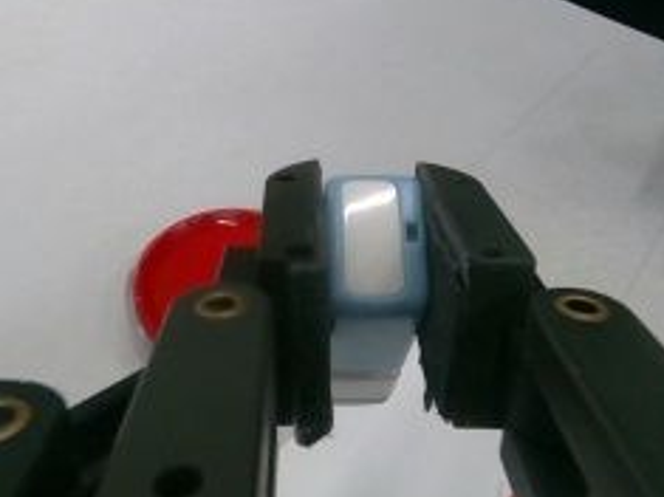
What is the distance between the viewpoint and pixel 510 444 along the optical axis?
0.084 m

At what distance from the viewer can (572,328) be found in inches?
2.89

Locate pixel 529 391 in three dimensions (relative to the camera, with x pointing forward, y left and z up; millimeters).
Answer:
(79, -26, -19)

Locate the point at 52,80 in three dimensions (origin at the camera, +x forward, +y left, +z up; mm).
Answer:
(304, 138, 83)

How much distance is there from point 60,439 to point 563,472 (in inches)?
2.33

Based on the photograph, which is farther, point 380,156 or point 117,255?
point 380,156

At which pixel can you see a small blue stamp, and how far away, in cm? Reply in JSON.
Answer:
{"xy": [374, 266], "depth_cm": 10.1}

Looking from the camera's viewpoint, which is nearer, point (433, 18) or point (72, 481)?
point (72, 481)

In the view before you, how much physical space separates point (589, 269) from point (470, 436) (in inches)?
4.34

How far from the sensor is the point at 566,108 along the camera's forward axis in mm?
369

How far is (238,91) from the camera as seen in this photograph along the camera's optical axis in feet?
1.067

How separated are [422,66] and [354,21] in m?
0.061

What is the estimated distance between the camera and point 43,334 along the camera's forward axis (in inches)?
8.11

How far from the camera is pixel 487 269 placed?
0.271 feet

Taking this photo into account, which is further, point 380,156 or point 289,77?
point 289,77

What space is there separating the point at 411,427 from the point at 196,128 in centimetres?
17.6

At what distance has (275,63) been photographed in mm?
350

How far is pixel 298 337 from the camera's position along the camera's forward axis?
8.5 cm
